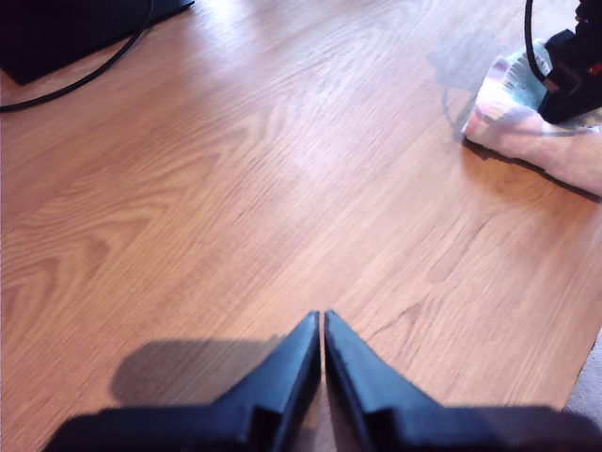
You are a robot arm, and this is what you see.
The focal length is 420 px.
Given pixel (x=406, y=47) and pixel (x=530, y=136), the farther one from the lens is pixel (x=406, y=47).
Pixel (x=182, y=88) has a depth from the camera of 36.0 cm.
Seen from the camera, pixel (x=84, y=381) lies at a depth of 22.9 cm.
